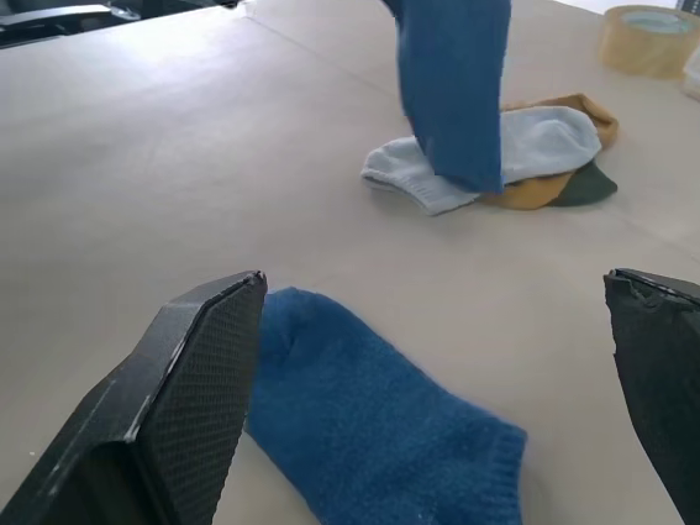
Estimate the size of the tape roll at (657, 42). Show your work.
Real span ≈ 9.7 cm
Edge pixels: (603, 34), (695, 48)
Span in the image = √((695 − 603)² + (48 − 34)²) = 93 px
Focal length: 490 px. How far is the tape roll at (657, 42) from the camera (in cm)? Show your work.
Distance from the camera = focal length × real span ÷ span in the image = 490 × 9.7 ÷ 93 = 51.1 cm
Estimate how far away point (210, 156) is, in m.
0.401
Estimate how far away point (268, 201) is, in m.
0.355
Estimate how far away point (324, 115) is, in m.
0.454
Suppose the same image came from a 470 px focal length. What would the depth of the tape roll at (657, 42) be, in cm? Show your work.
Distance from the camera = focal length × real span ÷ span in the image = 470 × 9.7 ÷ 93 = 49.0 cm
